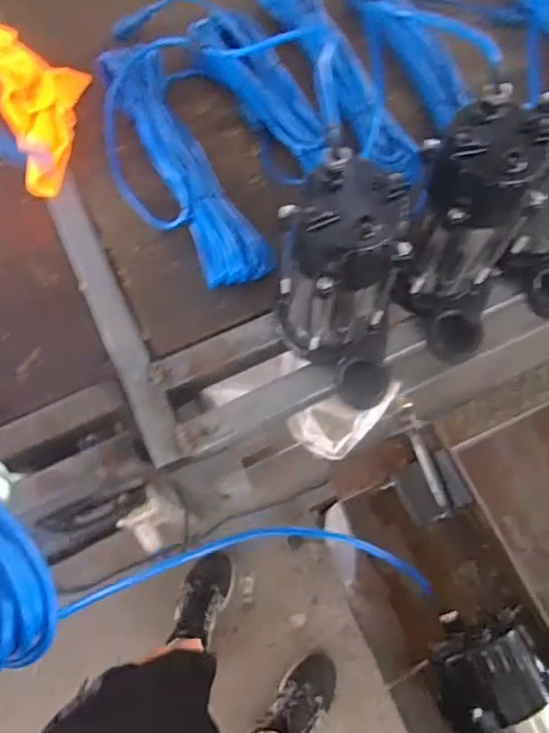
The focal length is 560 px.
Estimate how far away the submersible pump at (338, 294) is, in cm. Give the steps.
Edge pixels: (364, 158), (342, 400)
Actual span ≈ 22.7 cm
Span in pixels = √((364 - 342)² + (400 - 158)²) = 243 px
Depth = focal length · actual span / span in pixels = 560 · 22.7 / 243 = 52.3 cm
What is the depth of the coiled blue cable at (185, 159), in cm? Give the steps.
Edge pixels: (120, 48), (220, 287)
Actual span ≈ 31.1 cm
Span in pixels = √((220 - 120)² + (287 - 48)²) = 259 px
Depth = focal length · actual span / span in pixels = 560 · 31.1 / 259 = 67.2 cm
